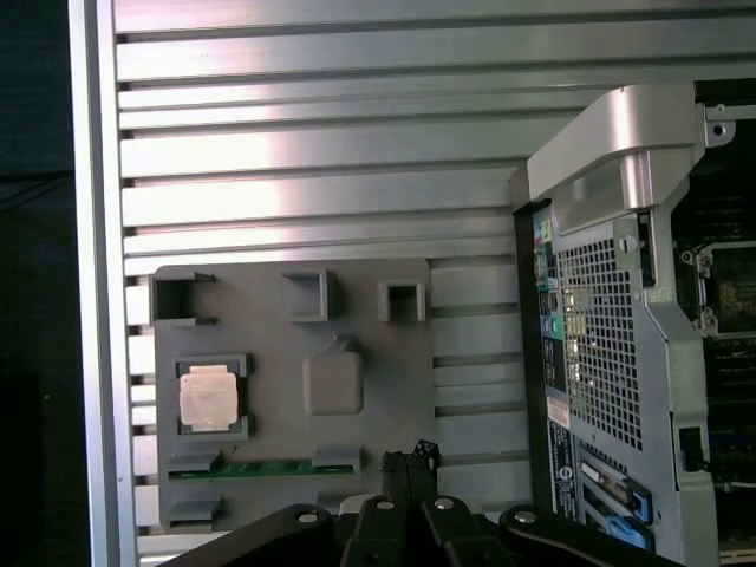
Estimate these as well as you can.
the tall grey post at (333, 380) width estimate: 2.9 cm
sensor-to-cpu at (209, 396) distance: 35.1 cm
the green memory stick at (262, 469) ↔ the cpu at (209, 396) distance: 6.8 cm
